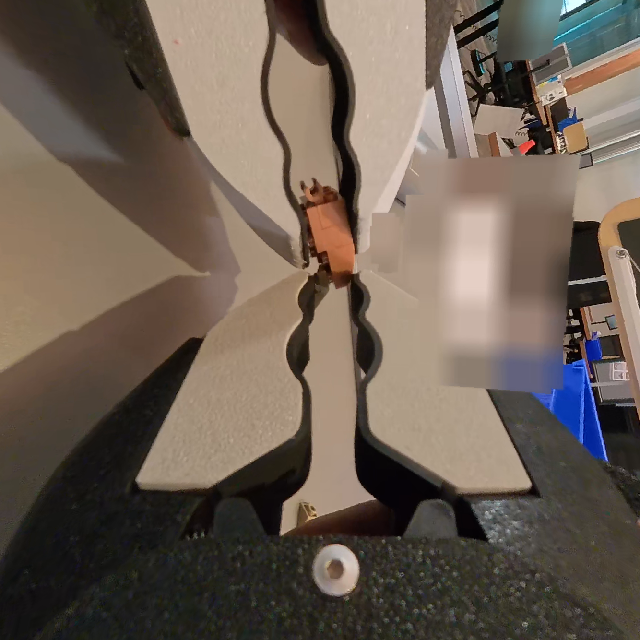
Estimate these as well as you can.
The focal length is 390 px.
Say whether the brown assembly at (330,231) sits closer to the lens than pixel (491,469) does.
Nope.

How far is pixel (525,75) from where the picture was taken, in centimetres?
About 350.7 cm.

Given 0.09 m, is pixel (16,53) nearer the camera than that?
Nope.

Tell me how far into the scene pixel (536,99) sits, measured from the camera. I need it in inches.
About 142.2 in.

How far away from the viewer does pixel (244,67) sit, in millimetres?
About 95 mm.

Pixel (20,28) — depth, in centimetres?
About 12.4 cm.

